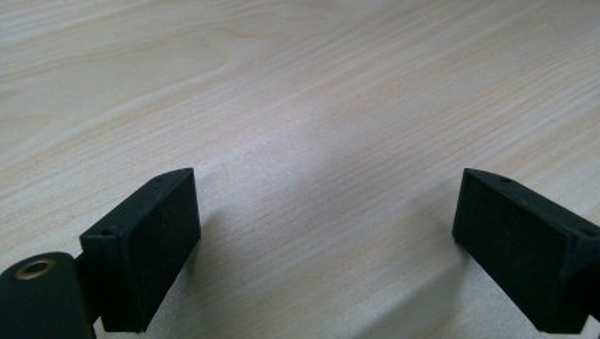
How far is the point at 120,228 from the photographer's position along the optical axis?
6.1 cm

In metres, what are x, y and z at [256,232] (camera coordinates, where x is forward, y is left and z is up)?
(0.109, 0.015, -0.023)

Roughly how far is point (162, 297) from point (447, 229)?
0.095 metres

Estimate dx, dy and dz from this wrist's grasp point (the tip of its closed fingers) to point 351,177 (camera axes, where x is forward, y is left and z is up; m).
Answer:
(0.008, -0.010, 0.003)

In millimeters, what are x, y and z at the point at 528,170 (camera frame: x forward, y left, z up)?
(123, -93, 0)

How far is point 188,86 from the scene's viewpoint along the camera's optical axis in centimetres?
14.3

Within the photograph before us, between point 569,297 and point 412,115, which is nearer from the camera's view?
point 569,297

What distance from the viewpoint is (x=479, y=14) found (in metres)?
0.174

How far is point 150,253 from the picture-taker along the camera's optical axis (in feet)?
0.221

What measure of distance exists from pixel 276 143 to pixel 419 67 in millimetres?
84

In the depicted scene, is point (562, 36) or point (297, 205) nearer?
point (297, 205)

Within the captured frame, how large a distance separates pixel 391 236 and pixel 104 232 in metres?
0.088

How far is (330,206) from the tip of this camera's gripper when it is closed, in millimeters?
8

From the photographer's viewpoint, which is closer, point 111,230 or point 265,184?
point 111,230

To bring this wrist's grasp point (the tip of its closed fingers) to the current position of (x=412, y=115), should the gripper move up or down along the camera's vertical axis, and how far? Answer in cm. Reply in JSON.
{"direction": "up", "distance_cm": 3.1}

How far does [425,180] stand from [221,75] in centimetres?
10.3

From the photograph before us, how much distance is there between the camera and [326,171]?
0.400 feet

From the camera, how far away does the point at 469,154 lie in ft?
0.416

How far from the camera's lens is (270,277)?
0.334 ft

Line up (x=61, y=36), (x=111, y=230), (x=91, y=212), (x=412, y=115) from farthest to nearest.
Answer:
(x=61, y=36), (x=412, y=115), (x=91, y=212), (x=111, y=230)

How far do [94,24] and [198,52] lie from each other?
0.207 feet

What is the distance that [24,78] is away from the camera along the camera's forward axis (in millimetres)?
143

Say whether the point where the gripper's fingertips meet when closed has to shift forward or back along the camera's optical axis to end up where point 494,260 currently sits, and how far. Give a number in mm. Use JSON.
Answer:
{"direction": "back", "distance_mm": 33}

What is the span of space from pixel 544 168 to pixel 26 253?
0.197 m

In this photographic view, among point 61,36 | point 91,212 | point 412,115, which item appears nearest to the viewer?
point 91,212

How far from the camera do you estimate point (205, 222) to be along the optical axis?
4.37 inches

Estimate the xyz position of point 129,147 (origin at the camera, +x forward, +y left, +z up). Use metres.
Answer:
(0.126, 0.070, 0.009)
